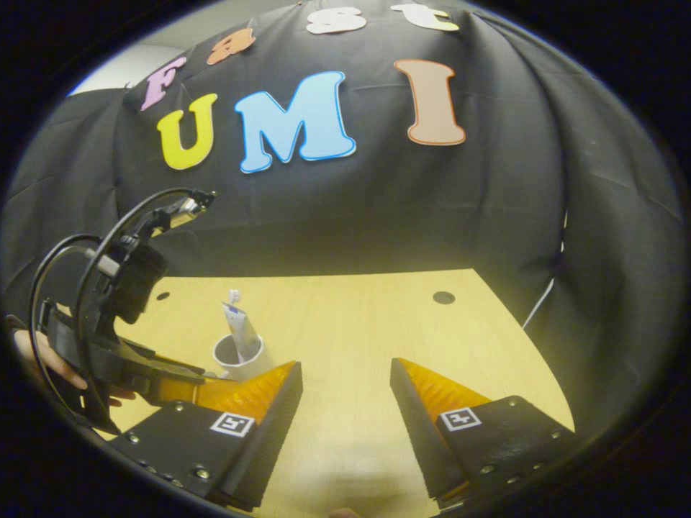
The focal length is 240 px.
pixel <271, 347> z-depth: 39.6 cm.
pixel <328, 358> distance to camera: 36.2 cm.
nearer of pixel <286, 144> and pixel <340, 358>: Pixel <340, 358>.
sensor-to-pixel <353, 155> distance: 49.9 cm.
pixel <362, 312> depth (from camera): 47.9 cm.
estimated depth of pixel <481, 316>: 40.2 cm.
